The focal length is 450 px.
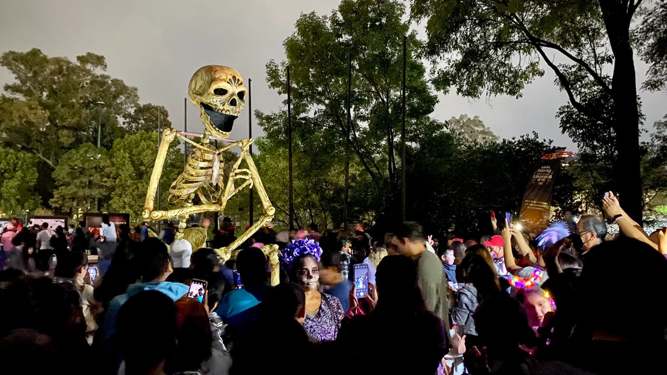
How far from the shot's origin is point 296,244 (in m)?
4.38

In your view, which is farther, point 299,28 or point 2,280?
point 299,28

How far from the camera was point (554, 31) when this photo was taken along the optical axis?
15156 millimetres

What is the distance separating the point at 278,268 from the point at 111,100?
132 feet

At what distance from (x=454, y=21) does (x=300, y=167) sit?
11419 millimetres

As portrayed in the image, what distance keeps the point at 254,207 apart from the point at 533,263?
2631 cm

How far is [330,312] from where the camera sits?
12.3ft

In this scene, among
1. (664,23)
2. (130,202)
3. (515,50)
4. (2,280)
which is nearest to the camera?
(2,280)

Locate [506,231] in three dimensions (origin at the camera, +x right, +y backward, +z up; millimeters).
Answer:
(2006, -5230, -510)

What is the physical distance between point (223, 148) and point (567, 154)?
834cm

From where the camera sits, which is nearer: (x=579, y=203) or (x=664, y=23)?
(x=664, y=23)

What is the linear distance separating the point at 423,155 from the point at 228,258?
14264 mm

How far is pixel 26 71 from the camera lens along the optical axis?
37125mm

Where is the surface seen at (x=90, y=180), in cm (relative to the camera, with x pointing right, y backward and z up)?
(-1867, -3469, 54)

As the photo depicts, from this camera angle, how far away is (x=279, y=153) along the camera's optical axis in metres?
28.0

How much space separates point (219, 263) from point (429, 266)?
7.45ft

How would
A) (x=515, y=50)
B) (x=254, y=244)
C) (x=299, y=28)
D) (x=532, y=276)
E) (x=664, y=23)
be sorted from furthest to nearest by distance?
(x=299, y=28), (x=515, y=50), (x=664, y=23), (x=254, y=244), (x=532, y=276)

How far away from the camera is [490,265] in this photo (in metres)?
4.60

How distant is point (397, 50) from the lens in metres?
21.5

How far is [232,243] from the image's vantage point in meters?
8.45

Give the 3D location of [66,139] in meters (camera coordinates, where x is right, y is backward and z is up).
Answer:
(-22.41, -37.91, 4.00)

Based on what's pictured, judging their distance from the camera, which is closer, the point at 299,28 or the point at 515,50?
the point at 515,50

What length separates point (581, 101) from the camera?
15.9 metres
